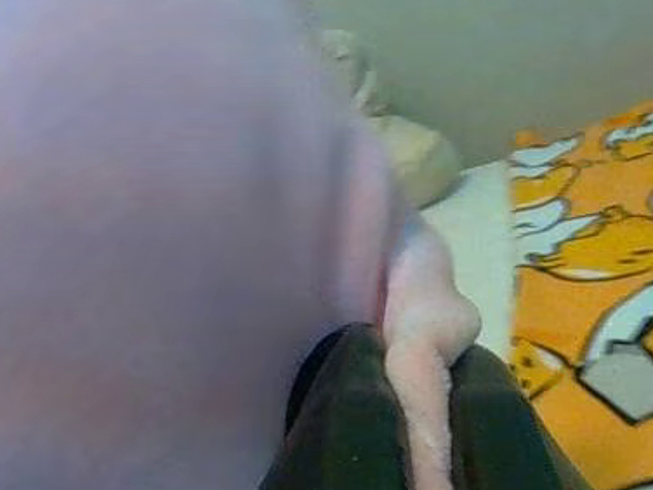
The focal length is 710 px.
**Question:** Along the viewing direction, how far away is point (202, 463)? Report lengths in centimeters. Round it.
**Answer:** 9 cm

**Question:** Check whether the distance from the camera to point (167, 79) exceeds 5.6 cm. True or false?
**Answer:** True

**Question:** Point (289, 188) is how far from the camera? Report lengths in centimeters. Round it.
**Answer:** 10 cm

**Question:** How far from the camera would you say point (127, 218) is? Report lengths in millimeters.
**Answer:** 89 mm

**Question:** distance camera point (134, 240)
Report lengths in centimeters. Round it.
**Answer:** 9 cm

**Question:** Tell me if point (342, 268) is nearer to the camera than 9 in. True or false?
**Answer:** True

